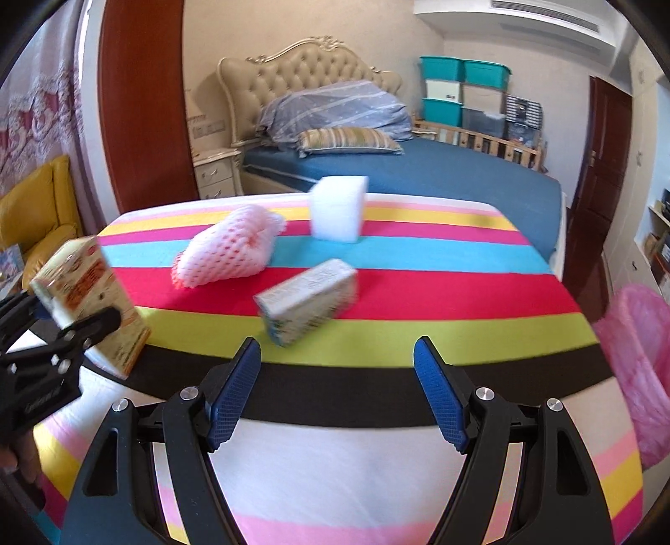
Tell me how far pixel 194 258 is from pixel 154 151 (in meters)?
0.610

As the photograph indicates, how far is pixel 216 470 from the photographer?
0.106 meters

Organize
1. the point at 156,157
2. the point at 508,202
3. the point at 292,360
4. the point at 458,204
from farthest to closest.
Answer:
the point at 508,202
the point at 156,157
the point at 458,204
the point at 292,360

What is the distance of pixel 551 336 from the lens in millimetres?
170

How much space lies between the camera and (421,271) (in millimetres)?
249

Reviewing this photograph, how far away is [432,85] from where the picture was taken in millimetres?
2541

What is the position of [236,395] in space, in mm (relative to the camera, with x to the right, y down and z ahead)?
(-37, 44, 83)

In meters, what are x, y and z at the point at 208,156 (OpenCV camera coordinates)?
(-0.834, -0.781, 1.392)

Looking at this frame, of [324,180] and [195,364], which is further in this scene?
[324,180]

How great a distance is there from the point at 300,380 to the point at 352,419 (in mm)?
43

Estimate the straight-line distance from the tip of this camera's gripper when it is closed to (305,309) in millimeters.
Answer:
54

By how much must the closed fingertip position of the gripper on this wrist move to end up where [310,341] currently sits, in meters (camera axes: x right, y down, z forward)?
(-0.021, 0.011, 0.055)

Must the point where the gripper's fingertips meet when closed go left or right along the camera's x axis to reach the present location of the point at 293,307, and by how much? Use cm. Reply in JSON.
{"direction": "left", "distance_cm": 3.0}

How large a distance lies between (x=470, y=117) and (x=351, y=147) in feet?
7.693

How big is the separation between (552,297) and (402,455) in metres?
0.233

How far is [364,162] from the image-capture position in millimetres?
1135

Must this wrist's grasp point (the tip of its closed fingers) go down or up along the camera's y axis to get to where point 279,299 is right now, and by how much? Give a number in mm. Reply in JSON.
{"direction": "up", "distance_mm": 22}

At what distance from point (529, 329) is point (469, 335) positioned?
0.066 m

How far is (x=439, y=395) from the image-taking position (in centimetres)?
8.3

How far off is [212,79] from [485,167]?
1942 millimetres

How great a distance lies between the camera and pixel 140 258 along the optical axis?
0.284 meters

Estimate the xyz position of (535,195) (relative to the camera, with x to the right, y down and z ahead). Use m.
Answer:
(0.966, -0.398, 0.935)

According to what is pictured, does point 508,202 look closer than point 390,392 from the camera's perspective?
No

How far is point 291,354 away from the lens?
17.6cm

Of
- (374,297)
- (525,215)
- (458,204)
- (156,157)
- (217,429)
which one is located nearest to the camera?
(217,429)

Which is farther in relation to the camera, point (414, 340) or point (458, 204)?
point (458, 204)

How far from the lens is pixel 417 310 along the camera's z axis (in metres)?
0.207
